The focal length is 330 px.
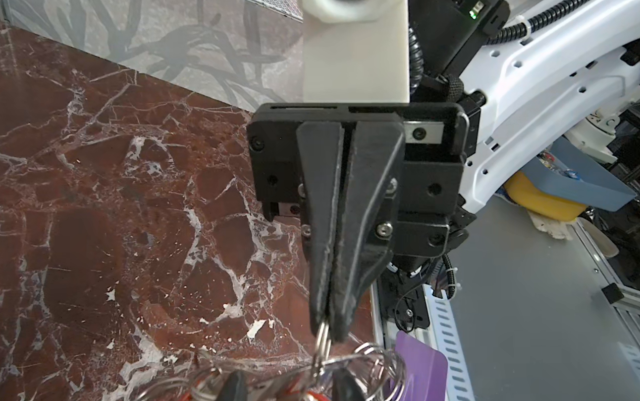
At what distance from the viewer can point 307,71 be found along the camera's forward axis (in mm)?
160

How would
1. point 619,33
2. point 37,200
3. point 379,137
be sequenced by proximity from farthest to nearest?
point 37,200
point 619,33
point 379,137

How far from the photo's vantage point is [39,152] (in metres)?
0.406

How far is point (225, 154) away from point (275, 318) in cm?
27.0

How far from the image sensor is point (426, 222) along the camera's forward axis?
0.565ft

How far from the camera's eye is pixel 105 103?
1.666 ft

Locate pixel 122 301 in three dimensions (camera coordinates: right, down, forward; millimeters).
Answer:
(-209, 100, 334)

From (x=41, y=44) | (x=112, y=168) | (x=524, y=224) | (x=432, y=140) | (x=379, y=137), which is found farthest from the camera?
(x=524, y=224)

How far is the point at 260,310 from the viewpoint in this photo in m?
0.392

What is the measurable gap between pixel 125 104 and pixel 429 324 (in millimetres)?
562

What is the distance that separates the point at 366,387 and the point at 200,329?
0.239 metres

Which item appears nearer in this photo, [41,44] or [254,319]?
[254,319]

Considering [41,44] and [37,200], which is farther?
[41,44]

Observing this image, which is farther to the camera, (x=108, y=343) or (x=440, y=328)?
(x=440, y=328)

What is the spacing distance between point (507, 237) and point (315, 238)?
0.690 m

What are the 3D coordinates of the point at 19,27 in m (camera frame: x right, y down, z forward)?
(-0.532, -0.286, 0.542)

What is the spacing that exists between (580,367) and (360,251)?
23.91 inches

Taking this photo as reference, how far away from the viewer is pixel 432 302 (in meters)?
0.505

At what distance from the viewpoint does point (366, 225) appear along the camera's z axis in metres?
0.118

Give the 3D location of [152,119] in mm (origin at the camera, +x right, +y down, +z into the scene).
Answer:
(-277, -124, 525)

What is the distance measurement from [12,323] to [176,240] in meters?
0.170

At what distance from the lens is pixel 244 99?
0.703 meters

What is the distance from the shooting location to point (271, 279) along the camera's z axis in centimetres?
42.6
